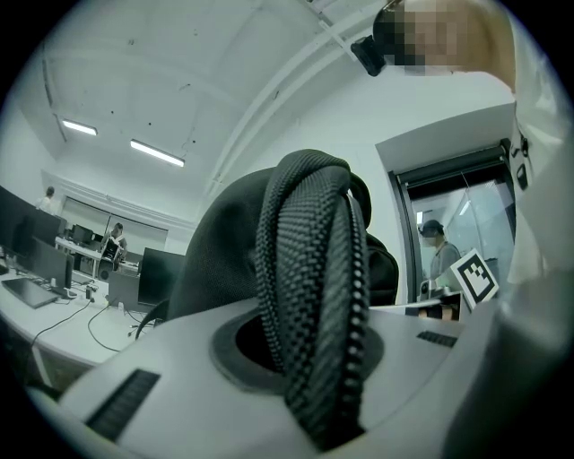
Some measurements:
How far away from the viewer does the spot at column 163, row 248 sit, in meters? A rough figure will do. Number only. 2.59
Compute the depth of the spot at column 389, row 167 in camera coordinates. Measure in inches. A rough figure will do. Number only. 23
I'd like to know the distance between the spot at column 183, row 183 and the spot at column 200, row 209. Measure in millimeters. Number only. 768
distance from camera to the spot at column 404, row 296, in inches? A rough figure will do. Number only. 15
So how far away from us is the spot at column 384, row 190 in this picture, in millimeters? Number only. 461
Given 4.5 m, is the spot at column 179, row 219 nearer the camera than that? yep
